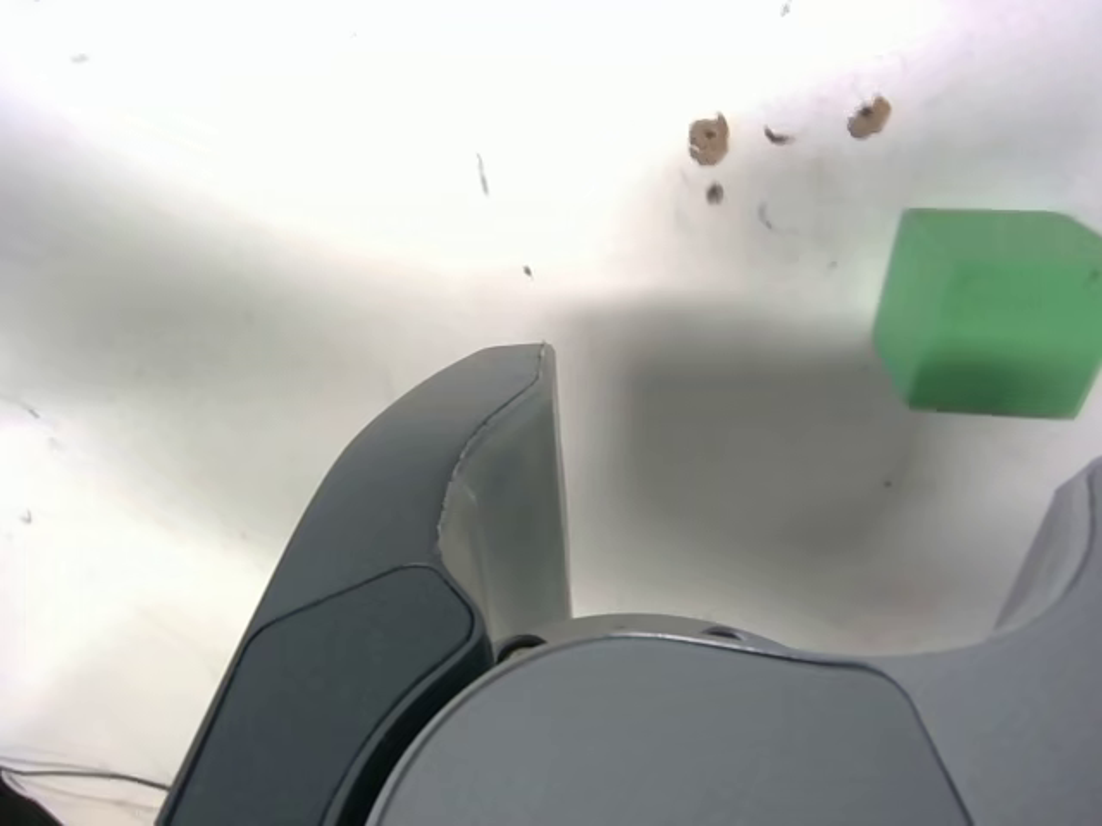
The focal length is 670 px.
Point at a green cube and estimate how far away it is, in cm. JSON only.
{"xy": [989, 312], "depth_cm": 15.2}
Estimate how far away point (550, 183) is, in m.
0.194
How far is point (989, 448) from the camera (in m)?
0.218
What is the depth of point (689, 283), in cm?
20.3
